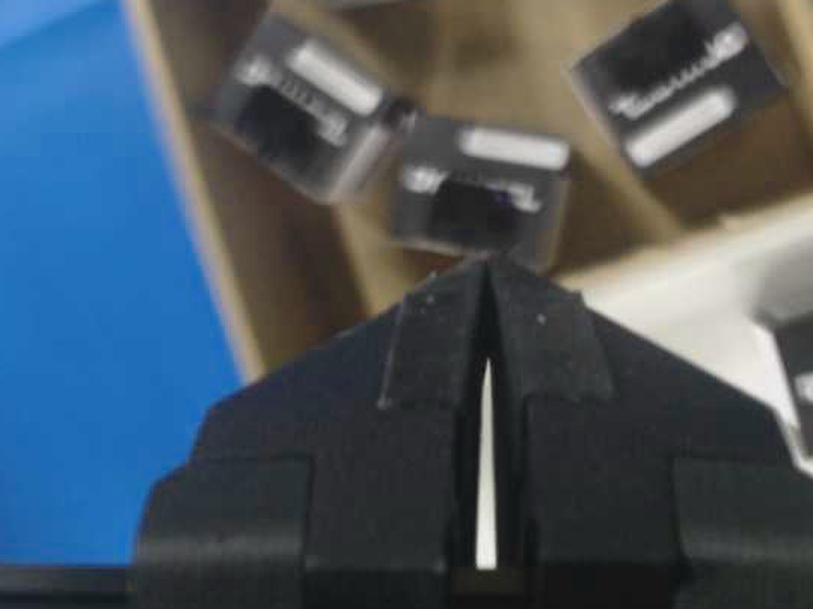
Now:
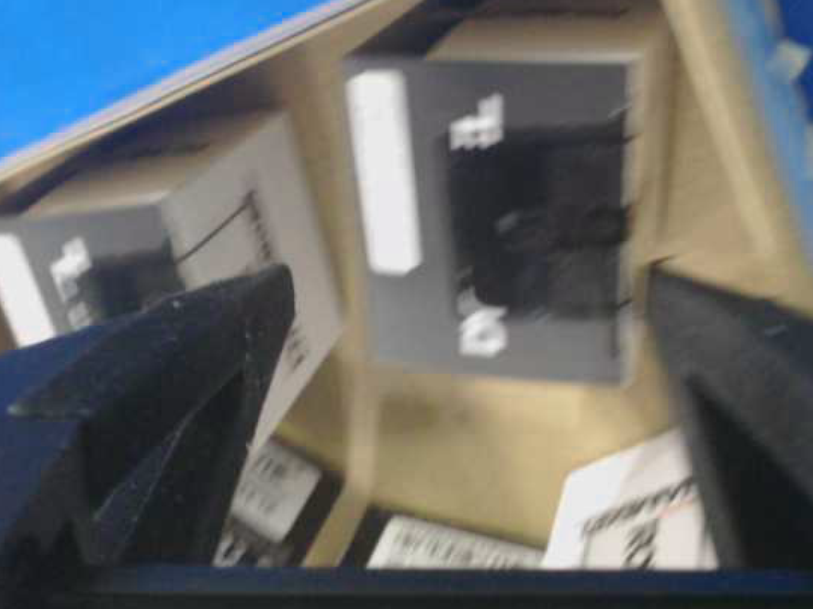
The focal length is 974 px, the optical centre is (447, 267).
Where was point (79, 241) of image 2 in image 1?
out of view
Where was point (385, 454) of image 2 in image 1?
[451, 84]
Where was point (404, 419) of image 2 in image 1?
[468, 54]
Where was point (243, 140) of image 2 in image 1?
out of view
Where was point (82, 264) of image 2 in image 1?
out of view
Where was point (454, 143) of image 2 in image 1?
out of view
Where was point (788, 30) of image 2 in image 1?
out of view
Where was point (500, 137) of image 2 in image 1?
out of view
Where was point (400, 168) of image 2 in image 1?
out of view
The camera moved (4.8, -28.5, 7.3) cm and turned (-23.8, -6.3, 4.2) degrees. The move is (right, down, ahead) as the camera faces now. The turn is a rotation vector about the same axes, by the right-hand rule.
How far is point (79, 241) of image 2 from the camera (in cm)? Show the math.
Same point in image 1: out of view, so can't triangulate
Estimated depth ≈ 19.0 cm
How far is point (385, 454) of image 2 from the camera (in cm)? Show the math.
Same point in image 1: (451, 84)
Lens distortion: small
Without the rotation = (451, 84) rotated by (23.8, 6.3, -4.2) degrees = (538, -408)
Disparity in y = -408 - 454 = -862 px
Pixels from centre = -408 - 267 = -675 px
Depth = (focal length * move down - pixels from centre * move ahead) / disparity = (974 * (-28.5) - (-675) * 7.3) / (-862) = (-27759 - (-4927.5)) / (-862) = -22831.5 / (-862) = 26.5 cm
